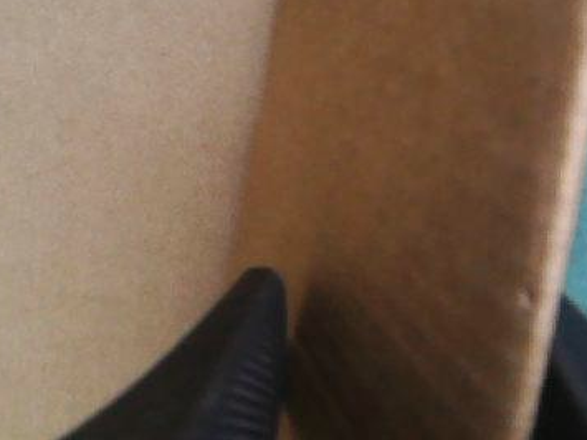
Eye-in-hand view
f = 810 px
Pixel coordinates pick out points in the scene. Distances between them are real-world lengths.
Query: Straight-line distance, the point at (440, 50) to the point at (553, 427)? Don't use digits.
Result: two inches
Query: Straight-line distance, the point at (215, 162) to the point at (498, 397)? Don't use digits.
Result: five inches
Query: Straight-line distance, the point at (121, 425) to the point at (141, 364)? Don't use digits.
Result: five inches
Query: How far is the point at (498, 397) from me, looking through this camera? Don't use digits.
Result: three inches
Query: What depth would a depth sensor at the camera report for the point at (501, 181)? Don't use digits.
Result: three inches
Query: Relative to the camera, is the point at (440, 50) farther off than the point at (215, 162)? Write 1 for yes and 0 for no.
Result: 0
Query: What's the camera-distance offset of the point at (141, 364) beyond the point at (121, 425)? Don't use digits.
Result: four inches
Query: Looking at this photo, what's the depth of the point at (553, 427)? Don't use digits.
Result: four inches
